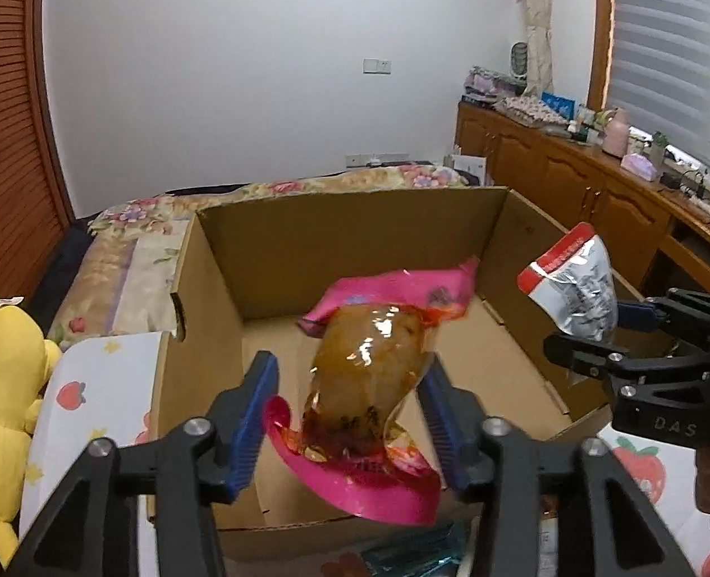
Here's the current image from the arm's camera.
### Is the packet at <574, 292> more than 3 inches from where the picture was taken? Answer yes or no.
yes

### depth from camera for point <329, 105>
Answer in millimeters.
around 1794 millimeters

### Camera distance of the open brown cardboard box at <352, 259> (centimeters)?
around 32.2 centimeters

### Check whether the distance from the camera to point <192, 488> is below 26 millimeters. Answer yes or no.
no

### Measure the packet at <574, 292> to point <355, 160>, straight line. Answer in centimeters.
around 206.5 centimeters

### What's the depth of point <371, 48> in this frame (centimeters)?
around 162.8 centimeters

